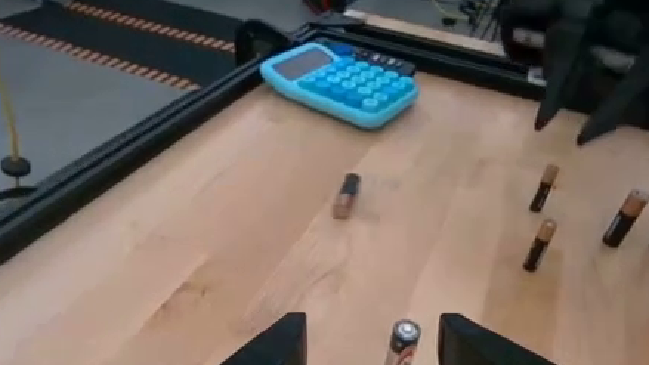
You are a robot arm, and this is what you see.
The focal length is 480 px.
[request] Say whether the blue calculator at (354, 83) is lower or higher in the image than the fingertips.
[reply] Higher
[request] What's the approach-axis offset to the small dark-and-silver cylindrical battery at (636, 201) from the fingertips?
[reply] Approx. 25.8 cm
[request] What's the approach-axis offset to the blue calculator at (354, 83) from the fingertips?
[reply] Approx. 44.6 cm
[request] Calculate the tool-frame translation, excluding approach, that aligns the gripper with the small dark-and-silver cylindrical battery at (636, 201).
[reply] Right 21.8 cm; down 3.2 cm
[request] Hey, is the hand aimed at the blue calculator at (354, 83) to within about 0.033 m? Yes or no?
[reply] No
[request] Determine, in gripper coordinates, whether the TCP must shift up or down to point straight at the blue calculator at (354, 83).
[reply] Up
